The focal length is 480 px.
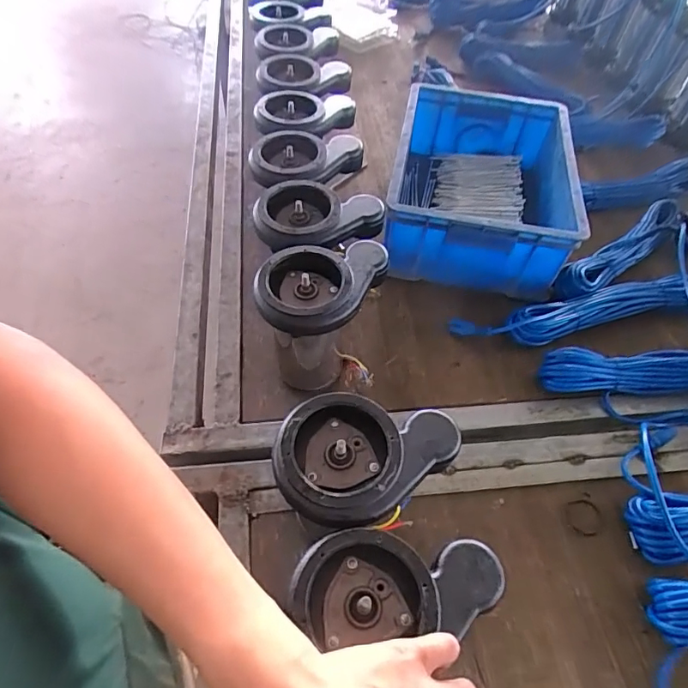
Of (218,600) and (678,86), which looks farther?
(678,86)

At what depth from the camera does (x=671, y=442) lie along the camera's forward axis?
67.5 centimetres

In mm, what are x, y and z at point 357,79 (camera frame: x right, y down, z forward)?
(37, -745, 1361)

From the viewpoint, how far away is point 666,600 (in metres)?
0.515

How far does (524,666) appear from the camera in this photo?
1.672 ft

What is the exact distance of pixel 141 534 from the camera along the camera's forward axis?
260mm

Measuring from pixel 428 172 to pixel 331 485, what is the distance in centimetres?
79.7

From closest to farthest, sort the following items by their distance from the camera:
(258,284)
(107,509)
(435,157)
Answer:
(107,509), (258,284), (435,157)

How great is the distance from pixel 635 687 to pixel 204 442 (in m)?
0.551

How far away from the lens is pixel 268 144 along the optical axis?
0.738 m

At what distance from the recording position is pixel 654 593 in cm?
52.7

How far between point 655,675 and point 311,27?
3.905 feet

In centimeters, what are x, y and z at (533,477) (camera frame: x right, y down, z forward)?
(24.8, 17.5, 63.5)

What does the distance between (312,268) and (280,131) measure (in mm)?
292

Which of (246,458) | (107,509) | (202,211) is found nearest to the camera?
(107,509)

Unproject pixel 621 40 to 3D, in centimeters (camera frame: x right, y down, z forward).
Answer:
(83.2, -90.9, 145.0)

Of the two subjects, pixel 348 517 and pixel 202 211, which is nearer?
pixel 348 517

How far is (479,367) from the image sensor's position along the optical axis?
0.726 metres

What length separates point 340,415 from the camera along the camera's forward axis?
0.469 meters

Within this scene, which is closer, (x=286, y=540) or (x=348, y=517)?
(x=348, y=517)

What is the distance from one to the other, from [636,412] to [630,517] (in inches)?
7.22

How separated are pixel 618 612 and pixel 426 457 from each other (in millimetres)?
322

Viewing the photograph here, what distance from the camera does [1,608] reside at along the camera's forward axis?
0.255 m
